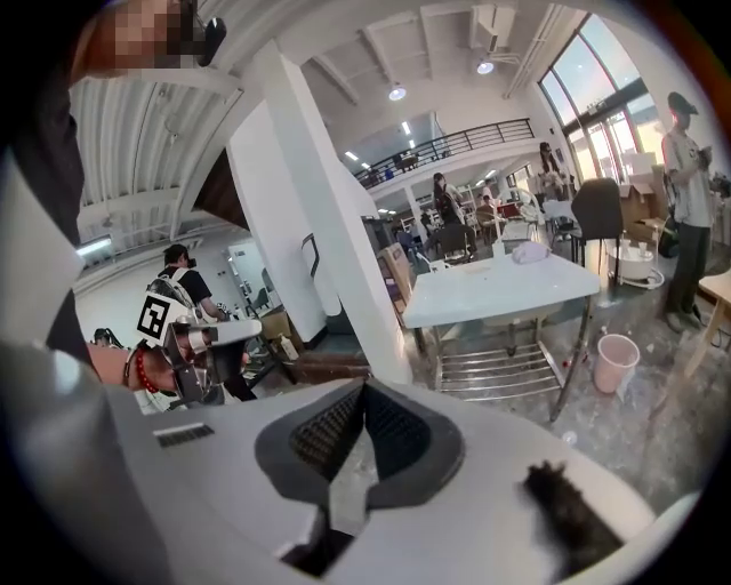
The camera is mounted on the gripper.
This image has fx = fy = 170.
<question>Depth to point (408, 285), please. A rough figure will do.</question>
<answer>Maybe 1.54 metres.</answer>
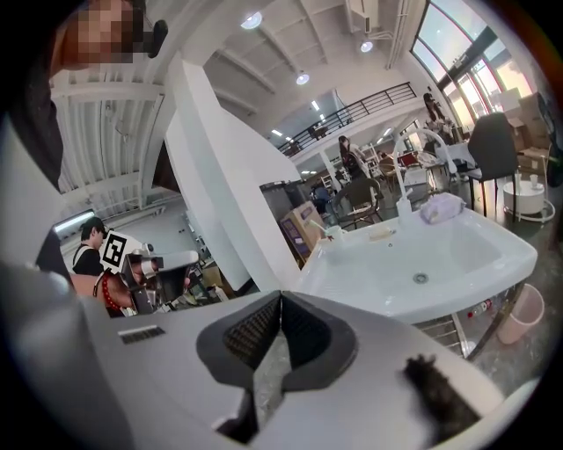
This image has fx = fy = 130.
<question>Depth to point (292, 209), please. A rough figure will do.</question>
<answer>Maybe 1.49 metres.</answer>
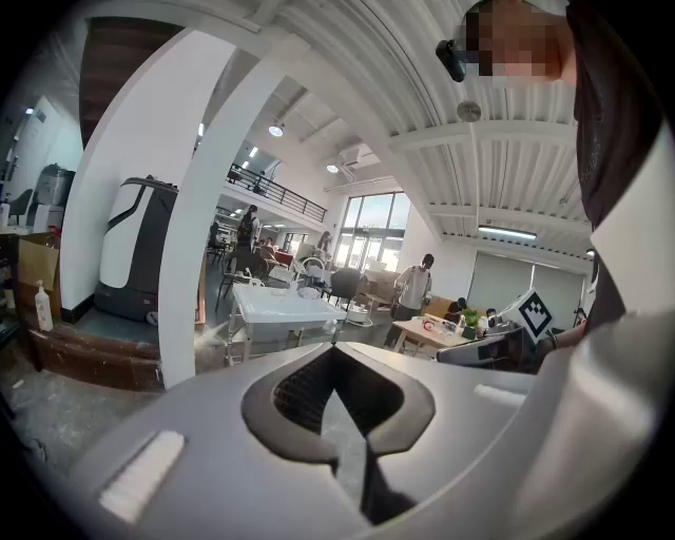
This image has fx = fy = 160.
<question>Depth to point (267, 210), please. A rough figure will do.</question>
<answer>Maybe 6.15 metres.</answer>
